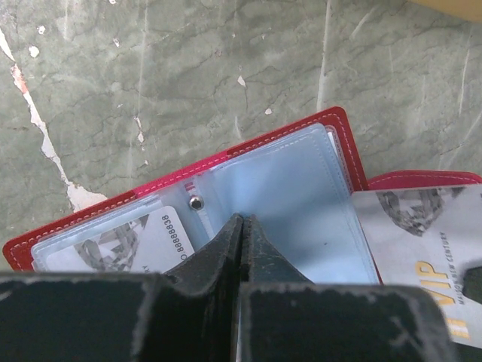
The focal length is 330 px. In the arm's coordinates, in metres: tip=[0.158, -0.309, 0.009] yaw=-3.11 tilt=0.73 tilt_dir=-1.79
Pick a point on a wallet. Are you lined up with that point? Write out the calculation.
Wallet: at (285, 177)
Where the gripper would land if it went straight down: (241, 217)
Offset right in the picture ≈ 0.019 m
Offset up in the picture ≈ 0.020 m
Picture right, in the arm's axes = (cos(yaw), sin(yaw)) = (cos(-3.11), sin(-3.11)) = (-1.000, -0.032)
Picture up, in the arm's axes = (-sin(yaw), cos(yaw)) = (0.032, -1.000)
Move = offset right × picture right + offset up × picture up = 0.019 × (-1.000, -0.032) + 0.020 × (0.032, -1.000) = (-0.018, -0.021) m
Goal = tip + move = (0.158, -0.309) + (-0.018, -0.021) = (0.140, -0.330) m
Length of the move = √((-0.018)² + (-0.021)²) = 0.028 m
Lined up (within 0.02 m)? 0.028 ≥ 0.02, so no
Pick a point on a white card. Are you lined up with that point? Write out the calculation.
White card: at (438, 233)
Where the gripper would land if it went straight down: (241, 217)
Offset right in the picture ≈ 0.068 m
Offset up in the picture ≈ 0.003 m
Picture right, in the arm's axes = (cos(yaw), sin(yaw)) = (cos(-3.11), sin(-3.11)) = (-1.000, -0.032)
Picture up, in the arm's axes = (-sin(yaw), cos(yaw)) = (0.032, -1.000)
Move = offset right × picture right + offset up × picture up = 0.068 × (-1.000, -0.032) + 0.003 × (0.032, -1.000) = (-0.068, -0.005) m
Goal = tip + move = (0.158, -0.309) + (-0.068, -0.005) = (0.090, -0.314) m
Length of the move = √((-0.068)² + (-0.005)²) = 0.068 m
Lined up (within 0.02 m)? 0.068 ≥ 0.02, so no
